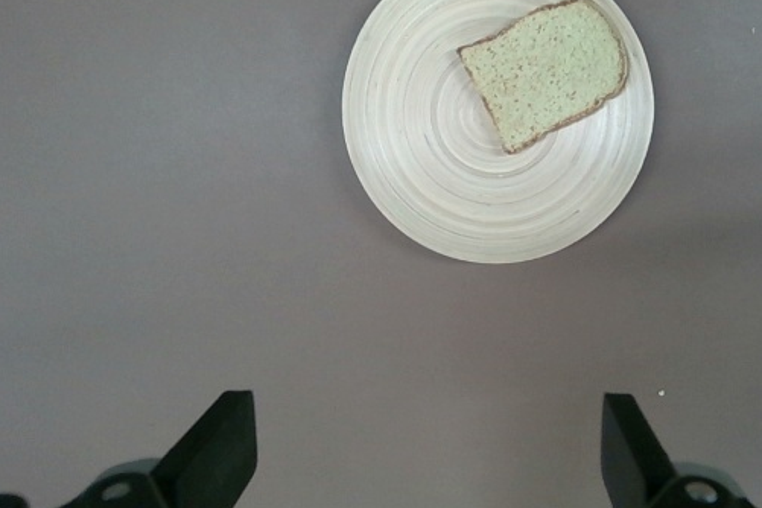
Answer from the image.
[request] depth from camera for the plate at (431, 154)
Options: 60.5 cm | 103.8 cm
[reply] 60.5 cm
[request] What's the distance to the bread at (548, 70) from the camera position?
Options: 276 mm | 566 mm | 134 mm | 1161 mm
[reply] 566 mm
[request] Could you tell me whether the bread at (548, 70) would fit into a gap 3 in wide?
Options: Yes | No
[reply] No
